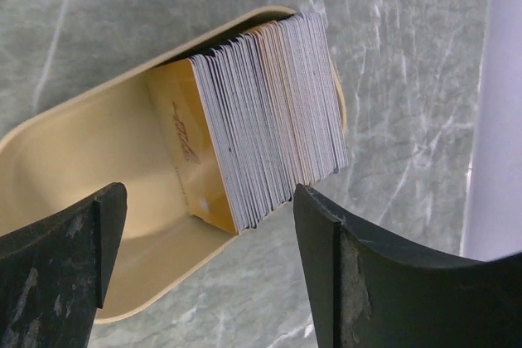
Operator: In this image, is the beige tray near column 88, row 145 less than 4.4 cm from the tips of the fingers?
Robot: No.
